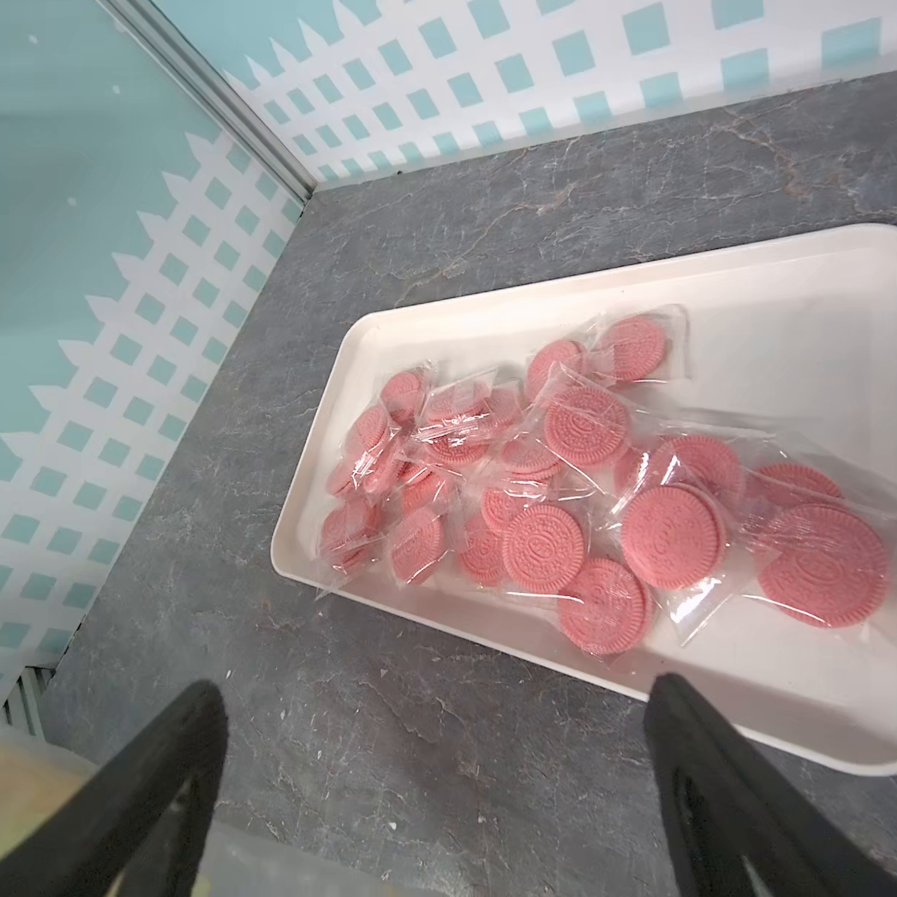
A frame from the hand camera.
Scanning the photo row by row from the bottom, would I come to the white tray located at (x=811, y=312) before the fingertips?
No

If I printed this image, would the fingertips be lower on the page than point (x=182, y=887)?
No

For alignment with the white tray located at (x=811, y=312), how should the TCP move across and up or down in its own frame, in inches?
Right: 7.9 in / up: 0.9 in

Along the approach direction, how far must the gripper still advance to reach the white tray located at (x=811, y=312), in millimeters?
202 mm

